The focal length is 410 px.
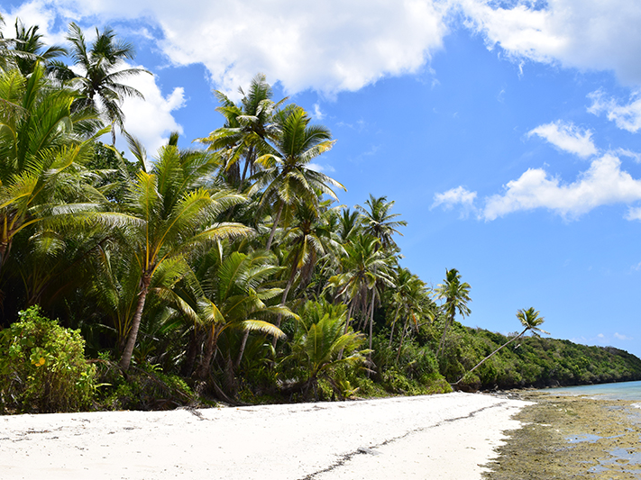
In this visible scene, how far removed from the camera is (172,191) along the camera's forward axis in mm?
10746

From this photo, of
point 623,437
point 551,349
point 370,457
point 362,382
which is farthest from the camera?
point 551,349

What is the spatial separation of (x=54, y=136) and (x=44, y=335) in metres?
4.32

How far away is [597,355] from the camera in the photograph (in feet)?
227

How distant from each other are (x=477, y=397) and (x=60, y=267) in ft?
82.5

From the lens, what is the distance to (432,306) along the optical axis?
43.7 m

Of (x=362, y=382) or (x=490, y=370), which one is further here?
(x=490, y=370)

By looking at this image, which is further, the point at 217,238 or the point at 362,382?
the point at 362,382

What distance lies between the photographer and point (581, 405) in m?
21.2

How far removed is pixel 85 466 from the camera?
4501mm

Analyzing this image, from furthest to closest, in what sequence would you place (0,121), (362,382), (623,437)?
(362,382) > (623,437) > (0,121)

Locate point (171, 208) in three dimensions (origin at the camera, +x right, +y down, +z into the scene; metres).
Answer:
(-3.84, -0.81, 10.64)

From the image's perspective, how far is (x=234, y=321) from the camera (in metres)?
12.7

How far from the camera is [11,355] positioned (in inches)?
299

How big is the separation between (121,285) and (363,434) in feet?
24.1

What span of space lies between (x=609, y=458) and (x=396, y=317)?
956 inches

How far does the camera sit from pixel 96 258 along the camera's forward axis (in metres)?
11.0

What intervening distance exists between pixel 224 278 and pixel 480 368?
35519 mm

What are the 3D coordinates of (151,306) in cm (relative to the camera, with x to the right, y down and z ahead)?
(-492, 194, 1200)

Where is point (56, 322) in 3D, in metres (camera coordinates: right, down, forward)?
(-5.32, 1.67, 8.32)

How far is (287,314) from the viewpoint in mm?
13519

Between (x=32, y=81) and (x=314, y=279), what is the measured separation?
22833 mm
